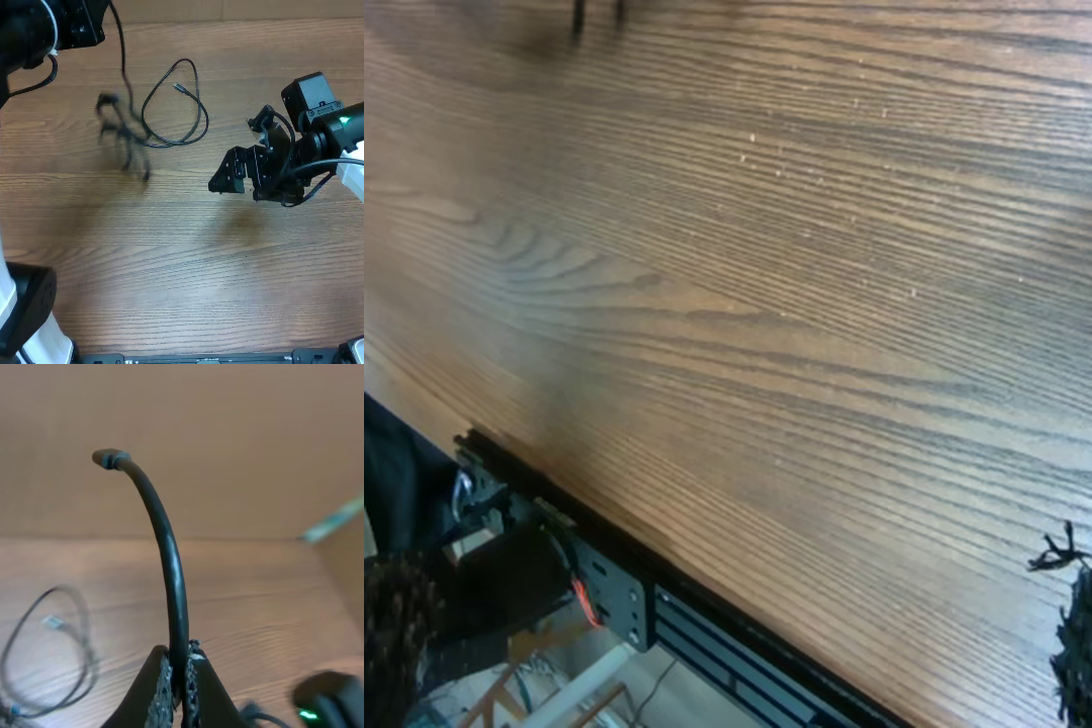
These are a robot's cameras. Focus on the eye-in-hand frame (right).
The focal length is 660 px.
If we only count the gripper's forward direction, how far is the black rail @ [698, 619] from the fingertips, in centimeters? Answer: 23.5 cm
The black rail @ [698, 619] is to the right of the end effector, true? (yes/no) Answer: no
